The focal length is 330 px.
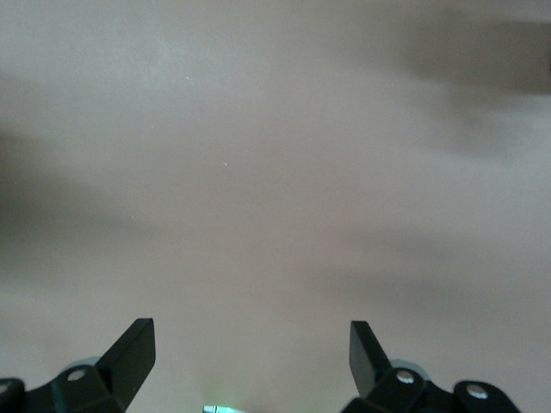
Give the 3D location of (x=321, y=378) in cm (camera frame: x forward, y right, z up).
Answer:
(62.7, 8.3, -32.2)

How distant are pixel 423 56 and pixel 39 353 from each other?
2.853 feet

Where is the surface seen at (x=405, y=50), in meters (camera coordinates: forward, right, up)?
(0.492, 0.191, 0.235)

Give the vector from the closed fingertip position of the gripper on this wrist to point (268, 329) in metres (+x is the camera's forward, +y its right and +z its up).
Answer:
(0.445, -0.007, -0.162)

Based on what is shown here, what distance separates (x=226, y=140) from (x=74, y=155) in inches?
10.28

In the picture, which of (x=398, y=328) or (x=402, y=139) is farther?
(x=398, y=328)

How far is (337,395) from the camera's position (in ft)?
2.08

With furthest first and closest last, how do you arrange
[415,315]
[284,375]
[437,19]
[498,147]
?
[284,375] → [415,315] → [498,147] → [437,19]

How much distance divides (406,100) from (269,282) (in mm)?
374

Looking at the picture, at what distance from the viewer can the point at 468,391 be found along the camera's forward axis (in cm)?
9.6

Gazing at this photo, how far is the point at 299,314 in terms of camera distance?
0.60 m

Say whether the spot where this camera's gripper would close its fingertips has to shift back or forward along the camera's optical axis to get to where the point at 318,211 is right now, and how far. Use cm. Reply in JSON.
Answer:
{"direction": "forward", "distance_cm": 39.1}

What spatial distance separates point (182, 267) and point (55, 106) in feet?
1.11

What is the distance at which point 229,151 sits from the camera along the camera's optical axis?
54.0 centimetres

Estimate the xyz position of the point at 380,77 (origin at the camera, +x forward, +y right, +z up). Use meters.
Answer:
(0.503, 0.157, 0.197)

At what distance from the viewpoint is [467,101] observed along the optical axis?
0.50 metres

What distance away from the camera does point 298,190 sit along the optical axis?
54.8 centimetres

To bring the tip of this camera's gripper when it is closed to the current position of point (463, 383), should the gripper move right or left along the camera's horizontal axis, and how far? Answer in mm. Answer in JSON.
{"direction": "right", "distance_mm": 68}

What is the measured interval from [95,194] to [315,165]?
0.38 meters

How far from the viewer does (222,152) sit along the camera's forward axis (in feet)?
1.77

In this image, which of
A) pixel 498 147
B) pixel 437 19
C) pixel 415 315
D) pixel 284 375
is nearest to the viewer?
pixel 437 19

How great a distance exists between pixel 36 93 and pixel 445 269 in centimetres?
73.9

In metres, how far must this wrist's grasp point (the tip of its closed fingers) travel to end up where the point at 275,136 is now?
0.41

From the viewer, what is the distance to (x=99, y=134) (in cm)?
54.5

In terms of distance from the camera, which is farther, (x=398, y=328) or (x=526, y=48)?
(x=398, y=328)

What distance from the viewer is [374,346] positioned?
0.12 m

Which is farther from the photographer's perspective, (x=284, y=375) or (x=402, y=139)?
(x=284, y=375)
